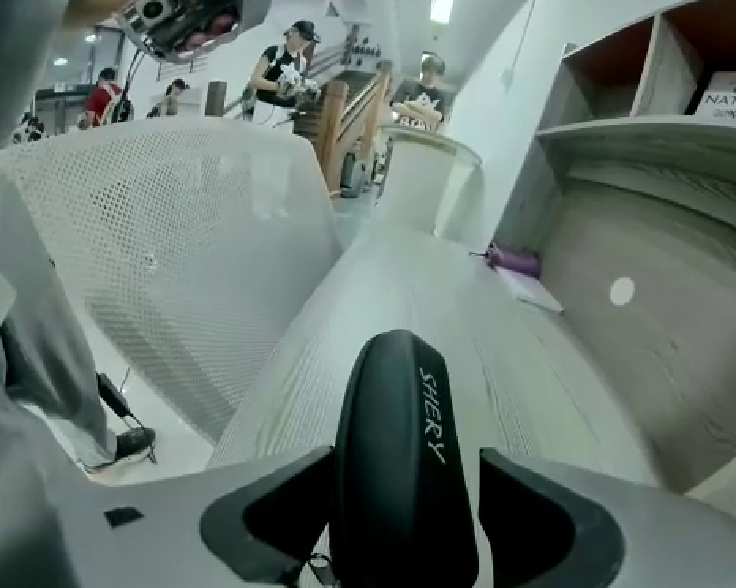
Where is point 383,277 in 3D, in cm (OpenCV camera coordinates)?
(2.2, -2.6, 36.7)

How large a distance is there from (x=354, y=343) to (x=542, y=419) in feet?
0.652

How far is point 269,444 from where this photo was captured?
0.130 metres

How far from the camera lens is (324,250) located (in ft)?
1.506

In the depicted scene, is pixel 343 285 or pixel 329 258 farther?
pixel 329 258

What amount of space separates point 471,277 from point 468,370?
0.282m

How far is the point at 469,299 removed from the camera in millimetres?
362

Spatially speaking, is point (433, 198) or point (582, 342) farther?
point (433, 198)

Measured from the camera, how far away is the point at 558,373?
233 millimetres

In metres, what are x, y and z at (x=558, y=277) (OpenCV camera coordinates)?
(0.425, -0.053, 0.445)

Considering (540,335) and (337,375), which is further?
(540,335)

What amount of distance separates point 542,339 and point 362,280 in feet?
0.944

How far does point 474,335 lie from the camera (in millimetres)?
273

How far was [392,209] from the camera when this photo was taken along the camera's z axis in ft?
3.739

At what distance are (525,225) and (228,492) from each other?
696 millimetres

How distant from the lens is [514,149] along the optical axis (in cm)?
84.4

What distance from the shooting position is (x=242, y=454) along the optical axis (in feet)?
0.414

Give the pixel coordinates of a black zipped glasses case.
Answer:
(400, 468)
